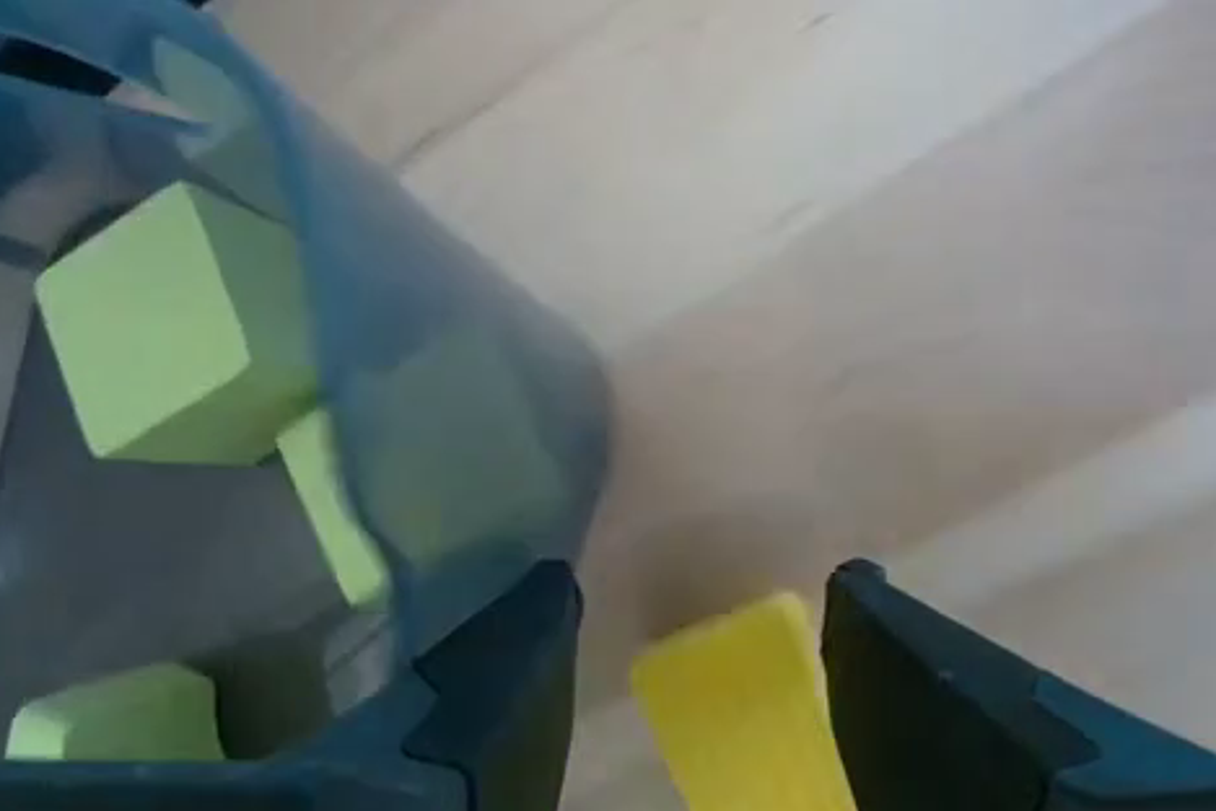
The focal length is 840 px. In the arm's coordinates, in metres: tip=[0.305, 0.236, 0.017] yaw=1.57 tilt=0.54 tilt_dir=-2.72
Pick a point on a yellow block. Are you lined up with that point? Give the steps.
Yellow block: pixel (758, 768)
Spot straight below the gripper: (712, 607)
Gap right in the picture ≈ 0.009 m
Gap up in the picture ≈ -0.019 m
Picture right, in the arm's axes = (cos(yaw), sin(yaw)) = (cos(1.57), sin(1.57)) = (0.001, 1.000)
Picture up, in the arm's axes = (-sin(yaw), cos(yaw)) = (-1.000, 0.001)
Move = gap right · picture right + gap up · picture up = 0.009 · (0.001, 1.000) + (-0.019) · (-1.000, 0.001) = (0.019, 0.009) m
New position = tip + move = (0.305, 0.236) + (0.019, 0.009) = (0.324, 0.245) m
Distance to move = √(0.019² + 0.009²) = 0.021 m
Lined up (within 0.02 m)? 0.021 ≥ 0.02, so no
